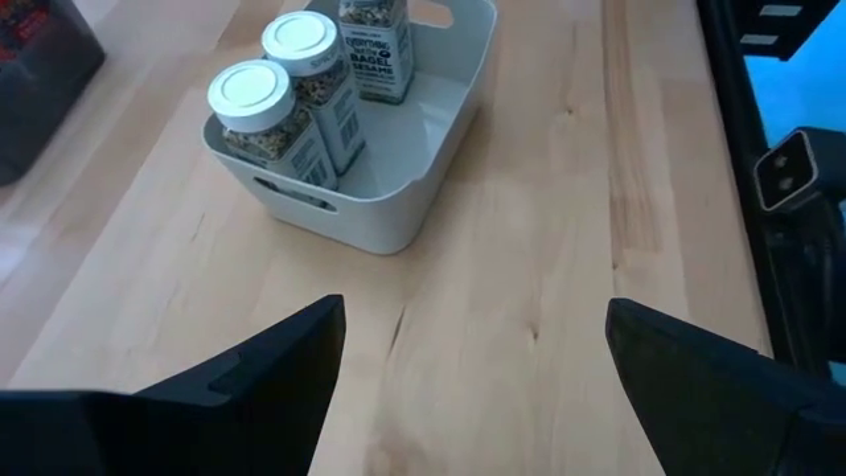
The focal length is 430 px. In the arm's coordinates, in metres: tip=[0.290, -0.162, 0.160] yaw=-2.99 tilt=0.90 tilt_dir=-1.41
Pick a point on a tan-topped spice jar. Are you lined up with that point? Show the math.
Tan-topped spice jar: at (377, 37)
Going straight down, the gripper lands at: (446, 424)
Gap right in the image ≈ -0.048 m
Gap up in the image ≈ 0.251 m
Image right, in the arm's axes = (cos(yaw), sin(yaw)) = (cos(-2.99), sin(-2.99)) = (-0.989, -0.151)
Image up, in the arm's axes = (-sin(yaw), cos(yaw)) = (0.151, -0.989)
Move = gap right · image right + gap up · image up = -0.048 · (-0.989, -0.151) + 0.251 · (0.151, -0.989) = (0.085, -0.241) m
New position = tip + move = (0.290, -0.162) + (0.085, -0.241) = (0.375, -0.403) m
Length of the move = √(0.085² + (-0.241)²) = 0.256 m
Lined up (within 0.02 m)? 0.256 ≥ 0.02, so no
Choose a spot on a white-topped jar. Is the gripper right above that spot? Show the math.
White-topped jar: at (271, 134)
Going straight down, the gripper lands at: (446, 424)
Gap right in the image ≈ -0.098 m
Gap up in the image ≈ 0.137 m
Image right, in the arm's axes = (cos(yaw), sin(yaw)) = (cos(-2.99), sin(-2.99)) = (-0.989, -0.151)
Image up, in the arm's axes = (-sin(yaw), cos(yaw)) = (0.151, -0.989)
Move = gap right · image right + gap up · image up = -0.098 · (-0.989, -0.151) + 0.137 · (0.151, -0.989) = (0.118, -0.121) m
New position = tip + move = (0.290, -0.162) + (0.118, -0.121) = (0.408, -0.283) m
Length of the move = √(0.118² + (-0.121)²) = 0.169 m
Lined up (within 0.02 m)? 0.169 ≥ 0.02, so no
